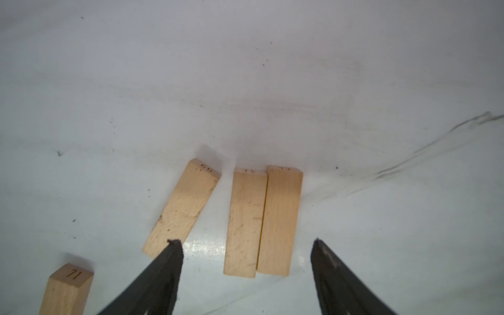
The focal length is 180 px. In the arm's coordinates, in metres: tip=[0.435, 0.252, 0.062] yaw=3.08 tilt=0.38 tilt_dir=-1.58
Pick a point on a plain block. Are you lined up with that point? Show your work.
Plain block: pixel (249, 179)
Going straight down, the gripper lands at: (245, 219)
Error right in the picture ≈ 0.002 m
Error up in the picture ≈ 0.028 m
Picture right, in the arm's axes = (cos(yaw), sin(yaw)) = (cos(3.08), sin(3.08)) = (-0.998, 0.062)
Picture up, in the arm's axes = (-sin(yaw), cos(yaw)) = (-0.062, -0.998)
Move = error right × picture right + error up × picture up = 0.002 × (-0.998, 0.062) + 0.028 × (-0.062, -0.998) = (-0.004, -0.028) m
New position = tip + move = (0.435, 0.252) + (-0.004, -0.028) = (0.431, 0.224) m
Distance to move = √((-0.004)² + (-0.028)²) = 0.028 m
Lined up (within 0.02 m)? 0.028 ≥ 0.02, so no
